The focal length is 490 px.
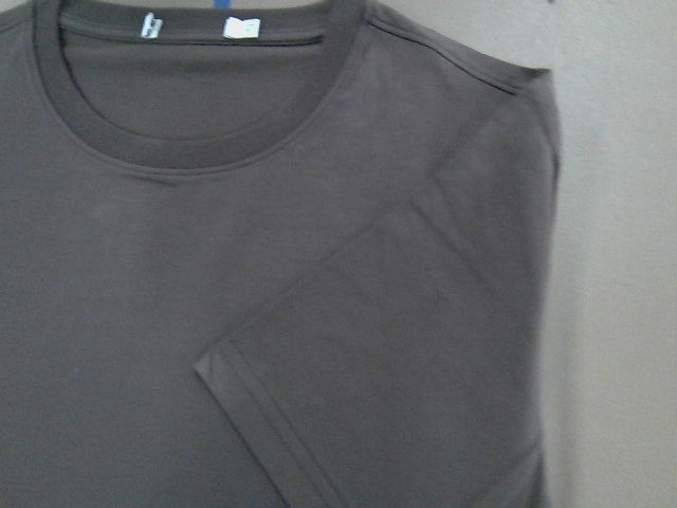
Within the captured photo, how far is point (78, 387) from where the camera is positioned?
9.88 inches

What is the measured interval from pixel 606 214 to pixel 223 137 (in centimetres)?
20.6

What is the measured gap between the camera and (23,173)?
0.907ft

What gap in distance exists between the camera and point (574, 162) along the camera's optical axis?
25.4 centimetres

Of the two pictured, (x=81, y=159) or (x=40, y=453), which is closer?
(x=40, y=453)

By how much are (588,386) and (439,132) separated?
0.482 ft

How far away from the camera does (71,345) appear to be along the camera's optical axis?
0.26 m

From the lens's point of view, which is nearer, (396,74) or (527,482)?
(527,482)

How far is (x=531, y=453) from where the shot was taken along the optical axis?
22.8 cm

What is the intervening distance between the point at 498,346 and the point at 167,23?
25.8 cm

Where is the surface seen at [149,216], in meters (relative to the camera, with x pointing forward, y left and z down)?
(0.266, 0.103, -0.020)

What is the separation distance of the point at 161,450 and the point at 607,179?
263mm

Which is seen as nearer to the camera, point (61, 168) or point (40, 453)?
point (40, 453)

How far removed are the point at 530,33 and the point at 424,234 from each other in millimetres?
128

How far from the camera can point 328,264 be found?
0.828 ft

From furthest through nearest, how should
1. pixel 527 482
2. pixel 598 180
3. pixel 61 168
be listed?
pixel 61 168, pixel 598 180, pixel 527 482

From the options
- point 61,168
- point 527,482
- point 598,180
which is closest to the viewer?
point 527,482

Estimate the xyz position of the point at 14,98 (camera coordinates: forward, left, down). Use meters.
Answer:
(0.286, 0.191, -0.090)

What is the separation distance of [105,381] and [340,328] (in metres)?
0.12

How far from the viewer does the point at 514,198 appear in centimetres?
25.2

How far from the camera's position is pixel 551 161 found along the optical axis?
0.834 feet

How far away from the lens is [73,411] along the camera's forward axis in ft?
0.82

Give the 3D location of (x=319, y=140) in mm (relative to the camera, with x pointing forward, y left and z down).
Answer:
(267, 11, -61)
